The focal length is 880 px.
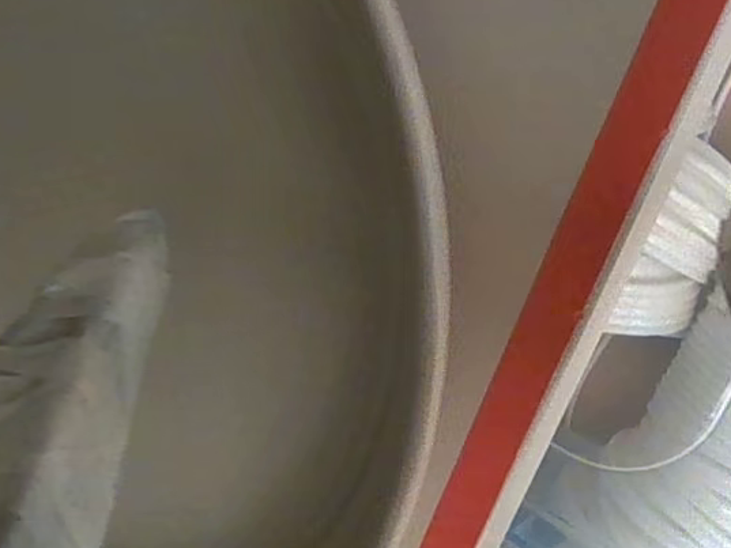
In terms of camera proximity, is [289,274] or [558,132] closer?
[558,132]

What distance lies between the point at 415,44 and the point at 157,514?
0.109m

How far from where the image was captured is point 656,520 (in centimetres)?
34.1

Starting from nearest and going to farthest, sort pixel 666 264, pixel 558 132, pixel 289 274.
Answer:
pixel 558 132, pixel 289 274, pixel 666 264

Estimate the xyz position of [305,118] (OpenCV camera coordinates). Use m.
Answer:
(-0.010, -0.026, 0.149)

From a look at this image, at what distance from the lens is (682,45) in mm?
122

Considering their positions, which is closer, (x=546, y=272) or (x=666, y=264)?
(x=546, y=272)

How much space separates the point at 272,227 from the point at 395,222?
0.030 meters

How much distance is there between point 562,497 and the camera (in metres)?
0.369

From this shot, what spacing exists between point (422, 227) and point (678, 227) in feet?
0.746

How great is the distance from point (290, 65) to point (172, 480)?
8.9 centimetres

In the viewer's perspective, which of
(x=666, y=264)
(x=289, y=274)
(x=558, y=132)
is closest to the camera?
(x=558, y=132)

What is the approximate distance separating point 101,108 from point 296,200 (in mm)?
52

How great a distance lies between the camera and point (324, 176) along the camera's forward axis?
5.88 inches

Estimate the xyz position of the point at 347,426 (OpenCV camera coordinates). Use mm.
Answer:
(-3, 27, 154)

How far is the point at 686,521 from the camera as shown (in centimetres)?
33.4

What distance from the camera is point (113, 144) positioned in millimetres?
179

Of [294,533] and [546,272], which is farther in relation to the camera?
[294,533]

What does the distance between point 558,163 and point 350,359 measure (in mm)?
49

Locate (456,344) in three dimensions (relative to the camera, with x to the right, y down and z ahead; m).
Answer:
(0.015, 0.012, 0.148)

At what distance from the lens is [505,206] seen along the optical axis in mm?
139

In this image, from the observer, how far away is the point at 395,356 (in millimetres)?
143

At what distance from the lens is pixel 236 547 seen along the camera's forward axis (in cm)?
17.2
